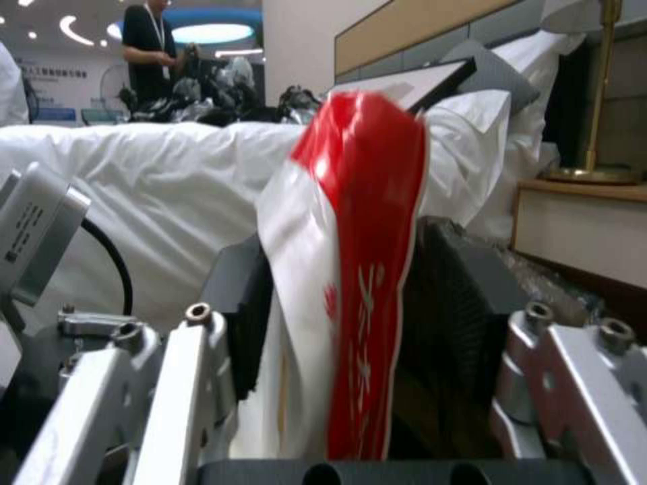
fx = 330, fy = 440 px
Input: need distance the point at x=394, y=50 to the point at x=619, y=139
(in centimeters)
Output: 116.8
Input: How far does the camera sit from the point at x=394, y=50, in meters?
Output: 1.897
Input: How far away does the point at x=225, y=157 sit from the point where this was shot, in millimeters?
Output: 608
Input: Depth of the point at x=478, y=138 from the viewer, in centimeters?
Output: 79.8
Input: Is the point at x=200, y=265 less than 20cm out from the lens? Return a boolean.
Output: False
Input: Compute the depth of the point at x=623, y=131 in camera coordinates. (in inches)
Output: 40.4
